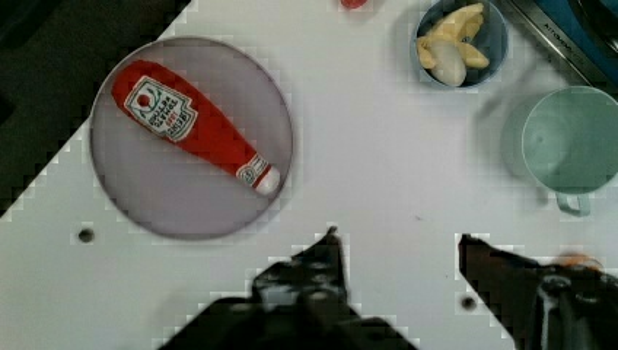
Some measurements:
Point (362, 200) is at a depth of 22 inches.
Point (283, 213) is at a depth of 22 inches.
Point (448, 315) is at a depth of 22 inches.
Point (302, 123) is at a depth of 22 inches.
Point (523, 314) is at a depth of 5 inches.
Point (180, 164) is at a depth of 22 inches.
